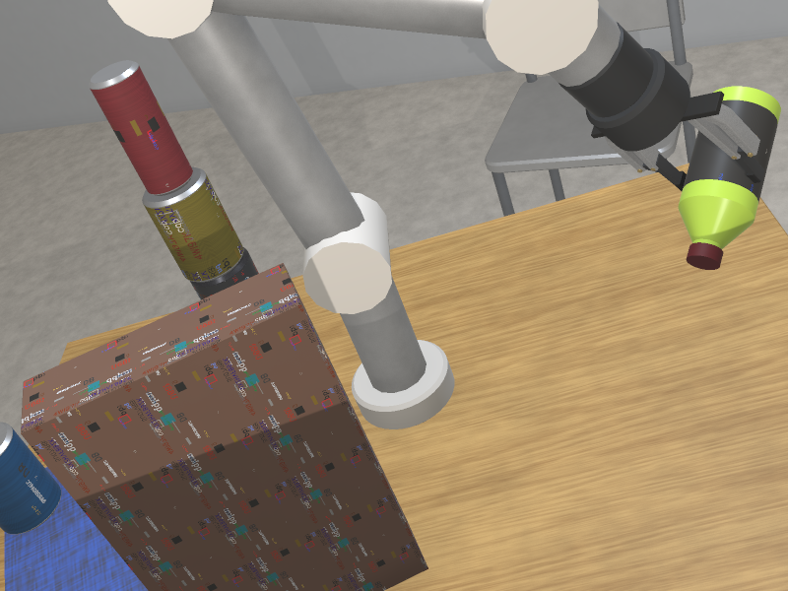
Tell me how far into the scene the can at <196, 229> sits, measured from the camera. 963 mm
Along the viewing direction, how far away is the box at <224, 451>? 661 mm
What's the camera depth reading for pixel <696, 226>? 817 mm
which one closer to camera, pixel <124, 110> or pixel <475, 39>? pixel <124, 110>
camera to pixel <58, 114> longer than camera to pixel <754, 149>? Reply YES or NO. YES
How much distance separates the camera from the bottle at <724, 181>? 805 mm
